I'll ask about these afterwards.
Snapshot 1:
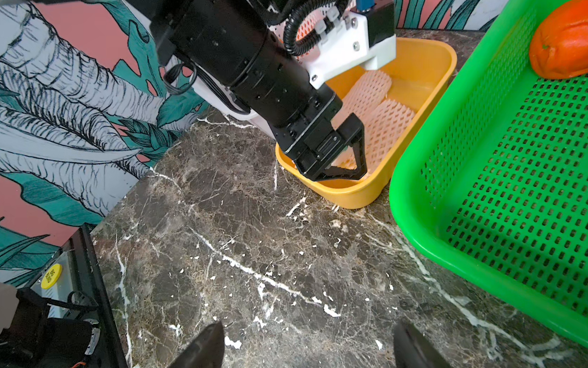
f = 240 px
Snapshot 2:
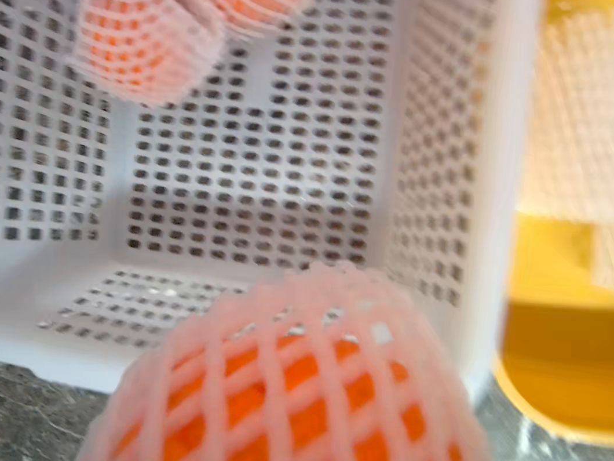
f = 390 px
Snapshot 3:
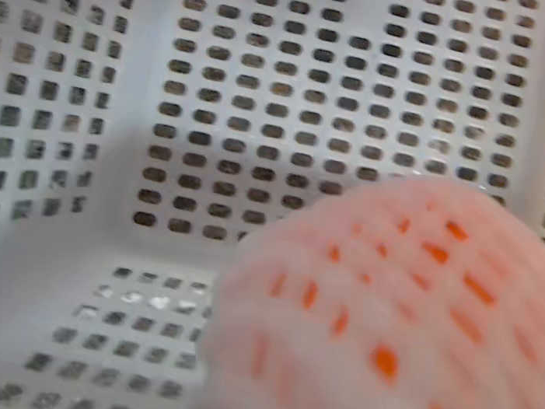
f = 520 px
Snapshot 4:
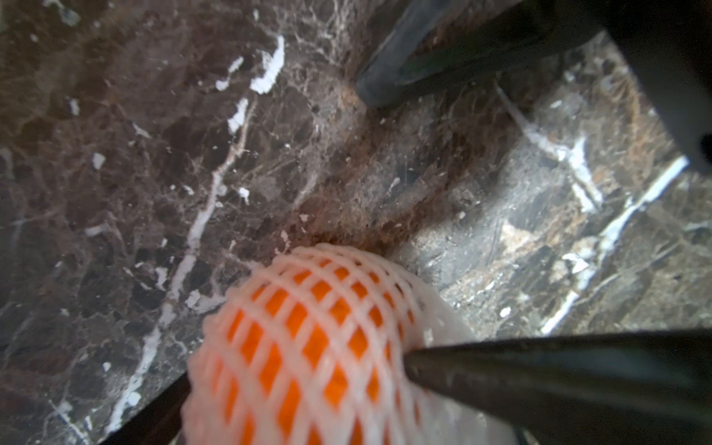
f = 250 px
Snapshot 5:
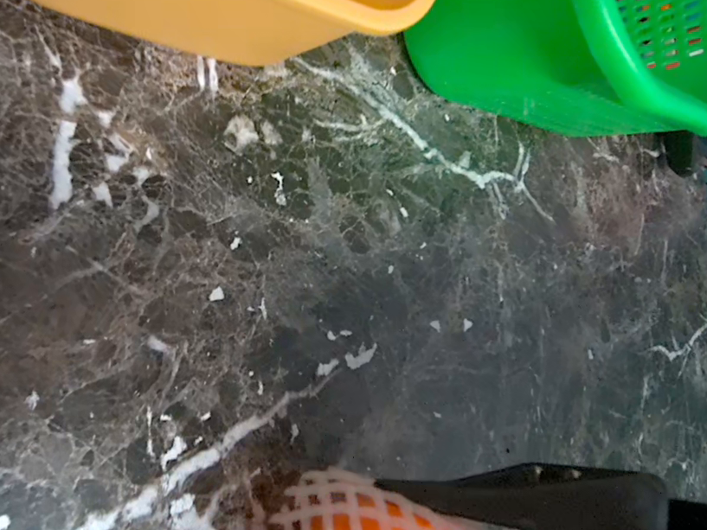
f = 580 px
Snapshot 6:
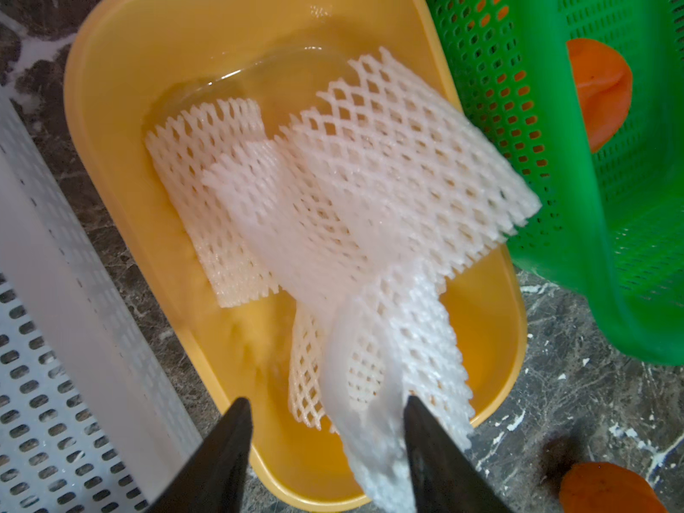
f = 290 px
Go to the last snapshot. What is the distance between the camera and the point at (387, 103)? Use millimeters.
~128 mm

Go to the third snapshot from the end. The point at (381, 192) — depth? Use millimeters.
~109 mm

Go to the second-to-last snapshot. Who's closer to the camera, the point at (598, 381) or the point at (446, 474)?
the point at (446, 474)

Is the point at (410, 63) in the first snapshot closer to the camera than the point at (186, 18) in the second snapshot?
no

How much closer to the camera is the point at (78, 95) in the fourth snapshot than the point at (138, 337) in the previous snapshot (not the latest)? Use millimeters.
78 mm

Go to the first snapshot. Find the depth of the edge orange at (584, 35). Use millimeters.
~233 mm

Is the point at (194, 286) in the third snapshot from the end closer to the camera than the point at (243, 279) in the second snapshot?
yes

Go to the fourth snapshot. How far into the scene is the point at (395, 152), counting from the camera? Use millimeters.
~105 mm

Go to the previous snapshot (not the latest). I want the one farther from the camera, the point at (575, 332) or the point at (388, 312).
the point at (575, 332)

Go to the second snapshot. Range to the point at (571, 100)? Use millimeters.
~217 mm

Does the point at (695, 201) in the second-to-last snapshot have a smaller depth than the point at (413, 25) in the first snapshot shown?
no

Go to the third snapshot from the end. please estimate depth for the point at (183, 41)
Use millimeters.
~95 mm

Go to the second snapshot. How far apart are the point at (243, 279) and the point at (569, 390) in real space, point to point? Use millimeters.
~208 mm

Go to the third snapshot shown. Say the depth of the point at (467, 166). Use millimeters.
~243 mm

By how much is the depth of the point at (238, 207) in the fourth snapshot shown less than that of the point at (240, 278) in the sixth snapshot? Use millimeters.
48 mm

